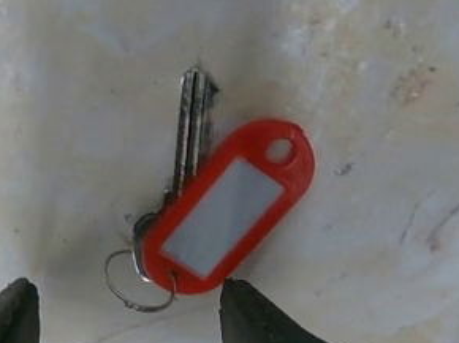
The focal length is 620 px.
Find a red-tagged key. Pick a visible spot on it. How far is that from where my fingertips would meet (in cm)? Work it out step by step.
Where the fingertips would meet: pixel (133, 290), depth ≈ 14.9 cm
Red-tagged key: pixel (260, 173), depth ≈ 13.9 cm
Forward = object depth - fingertip depth = 13.9 - 14.9 = -1.0 cm
Right of the fingertips ≈ 2.9 cm
Down from the fingertips ≈ -2.7 cm
Straight-line distance = √(forward² + right² + down²) = √((-1.0)² + 2.9² + (-2.7)²) = 4.1 cm
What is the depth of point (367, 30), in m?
0.126
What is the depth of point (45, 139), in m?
0.138
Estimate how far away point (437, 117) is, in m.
0.134
